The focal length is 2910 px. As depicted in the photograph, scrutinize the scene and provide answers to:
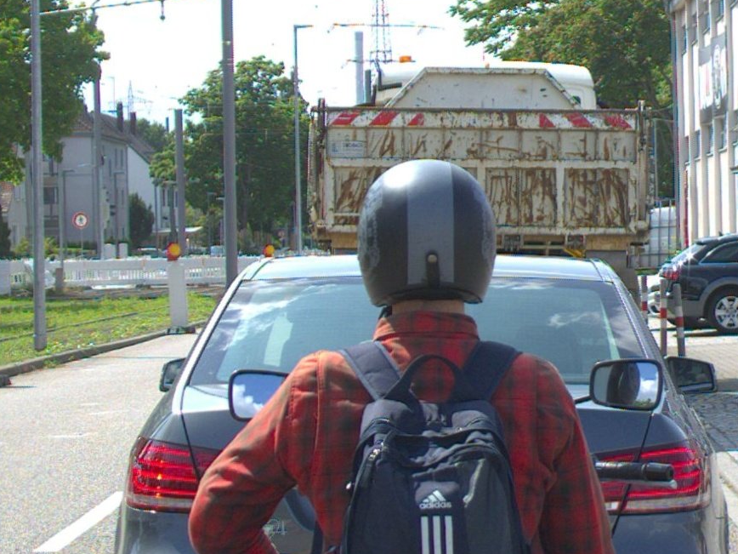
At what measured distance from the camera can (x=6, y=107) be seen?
76.3 metres

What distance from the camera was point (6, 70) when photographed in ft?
247

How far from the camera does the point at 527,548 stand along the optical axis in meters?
4.61

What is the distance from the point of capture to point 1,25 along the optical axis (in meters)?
74.8

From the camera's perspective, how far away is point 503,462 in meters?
4.67

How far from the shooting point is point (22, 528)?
15.3 metres

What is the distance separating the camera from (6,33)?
74768 mm

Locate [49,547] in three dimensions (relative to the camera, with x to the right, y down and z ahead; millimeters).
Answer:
(-1573, 1327, 14493)

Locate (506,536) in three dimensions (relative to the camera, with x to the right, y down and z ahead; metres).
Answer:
(0.21, 0.40, 4.53)

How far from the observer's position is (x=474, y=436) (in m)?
4.77

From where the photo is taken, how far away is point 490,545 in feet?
15.1
